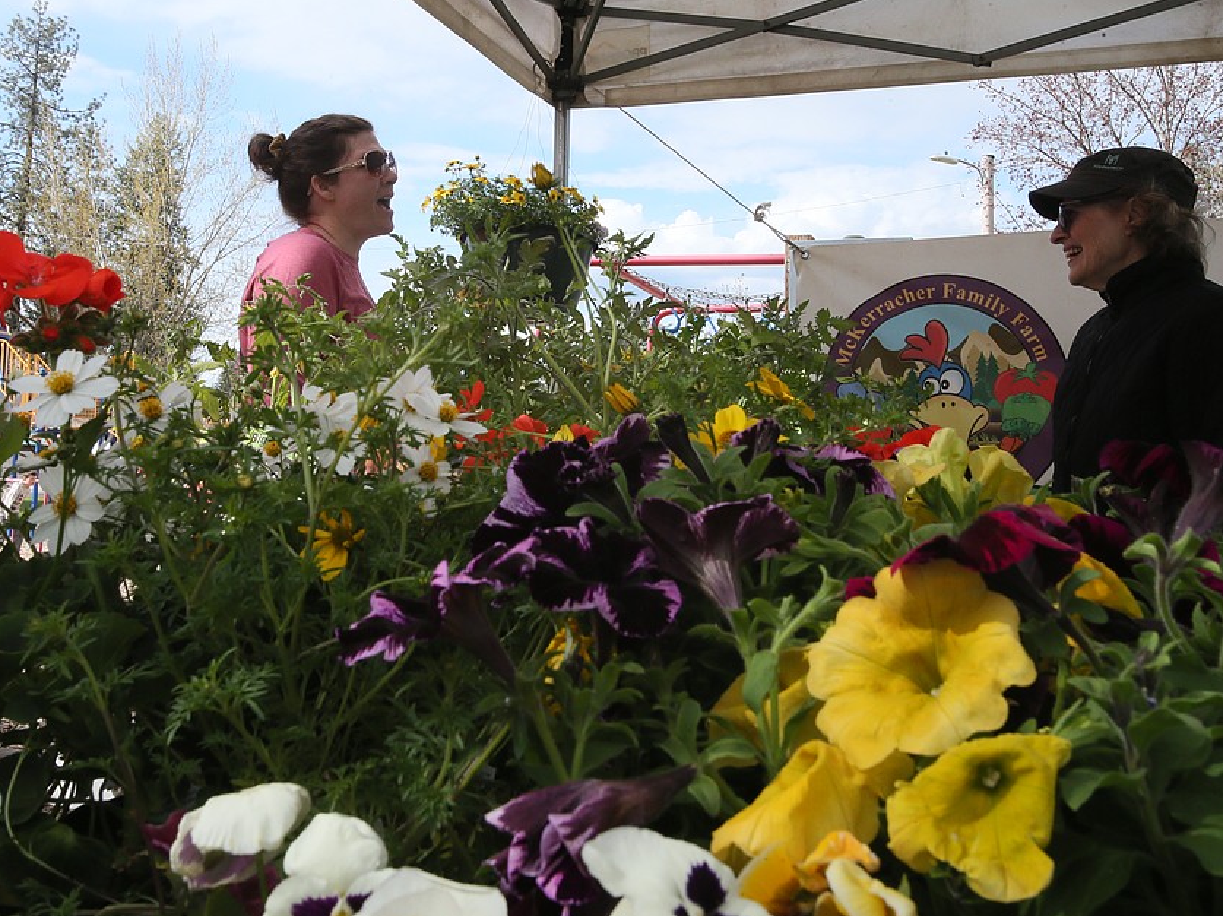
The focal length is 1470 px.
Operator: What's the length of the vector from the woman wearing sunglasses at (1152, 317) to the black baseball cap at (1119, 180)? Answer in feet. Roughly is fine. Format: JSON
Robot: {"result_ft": 1}
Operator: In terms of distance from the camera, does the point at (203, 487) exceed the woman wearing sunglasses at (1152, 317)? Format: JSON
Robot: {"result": false}
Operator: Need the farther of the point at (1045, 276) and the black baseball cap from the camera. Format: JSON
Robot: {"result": "point at (1045, 276)"}
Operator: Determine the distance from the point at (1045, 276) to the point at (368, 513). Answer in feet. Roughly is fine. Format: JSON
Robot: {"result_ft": 10}
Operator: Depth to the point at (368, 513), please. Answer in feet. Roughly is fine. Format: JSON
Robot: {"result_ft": 4}
